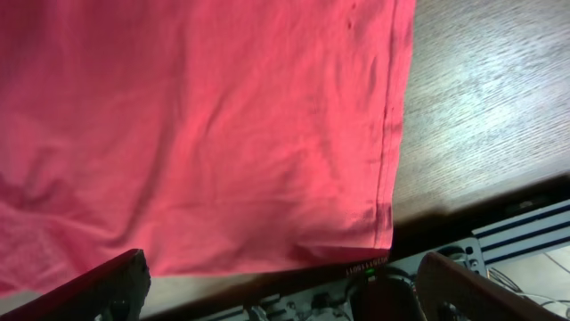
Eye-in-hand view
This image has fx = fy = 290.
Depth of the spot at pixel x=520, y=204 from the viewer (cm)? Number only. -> 25.8
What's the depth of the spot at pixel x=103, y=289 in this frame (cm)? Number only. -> 7.2
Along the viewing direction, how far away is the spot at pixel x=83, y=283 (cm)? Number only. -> 6.8
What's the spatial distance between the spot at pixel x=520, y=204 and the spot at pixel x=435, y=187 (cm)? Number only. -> 7.8
